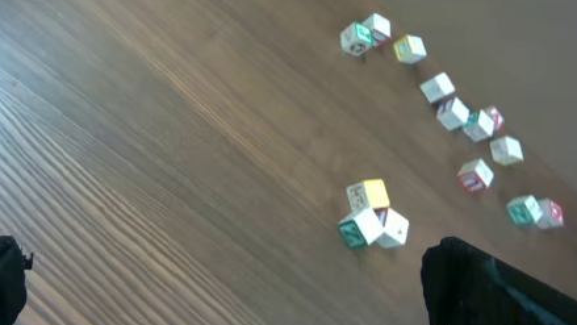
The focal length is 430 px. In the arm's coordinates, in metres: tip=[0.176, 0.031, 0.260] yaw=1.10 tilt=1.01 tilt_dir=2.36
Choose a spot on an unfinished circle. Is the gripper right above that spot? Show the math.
Unfinished circle: pixel (369, 215)
Spot straight below the gripper: (60, 307)
Gap right in the picture ≈ 0.286 m
Gap up in the picture ≈ 0.096 m
Picture right, in the arm's axes = (cos(yaw), sin(yaw)) = (cos(1.10), sin(1.10)) = (0.454, 0.891)
Picture up, in the arm's axes = (-sin(yaw), cos(yaw)) = (-0.891, 0.454)
Move = gap right · picture right + gap up · picture up = 0.286 · (0.454, 0.891) + 0.096 · (-0.891, 0.454) = (0.044, 0.298) m
New position = tip + move = (0.176, 0.031) + (0.044, 0.298) = (0.220, 0.329) m
Length of the move = √(0.044² + 0.298²) = 0.301 m
Lined up (within 0.02 m)? 0.301 ≥ 0.02, so no
